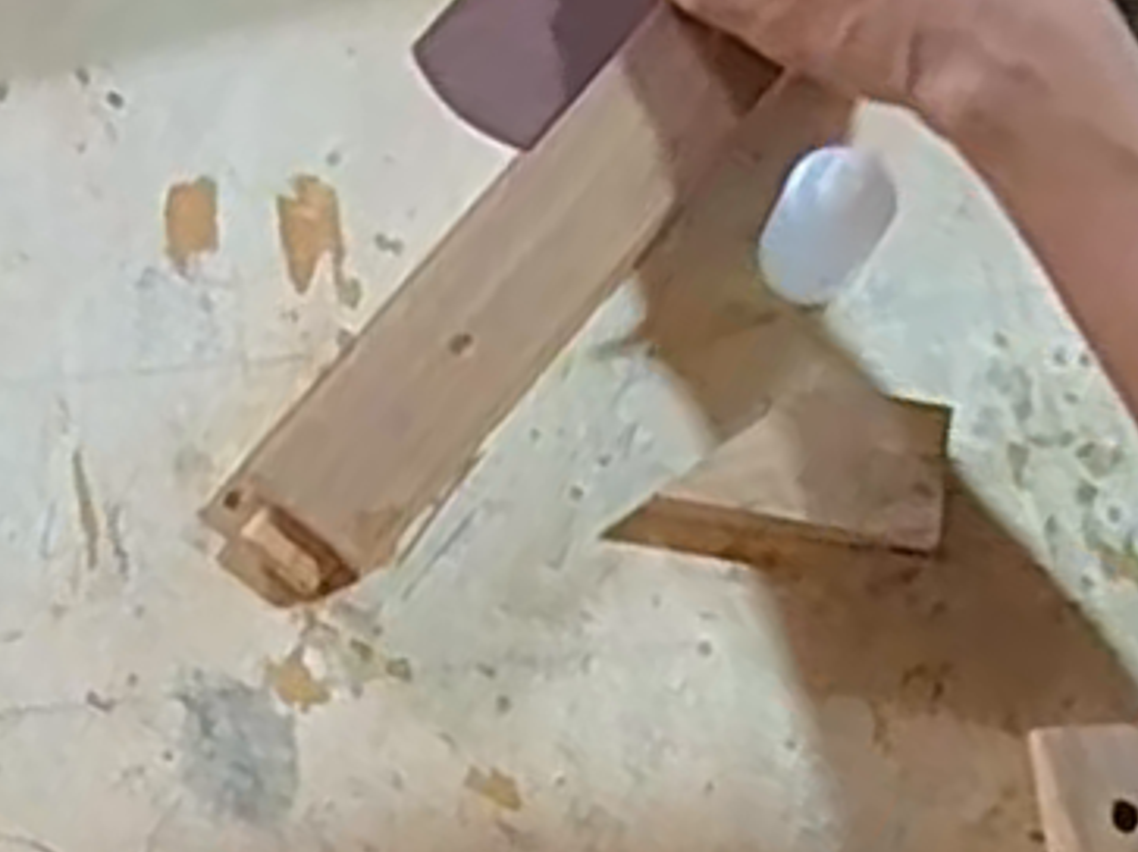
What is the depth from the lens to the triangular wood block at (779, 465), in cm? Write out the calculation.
Edge pixels: (608, 533), (943, 533)
Physical size across the view ≈ 10.4 cm
Size in the image = 943 − 608 = 335 px
Focal length ≈ 1990 px
Depth = focal length × physical size / size in the image = 1990 × 10.4 / 335 = 61.8 cm
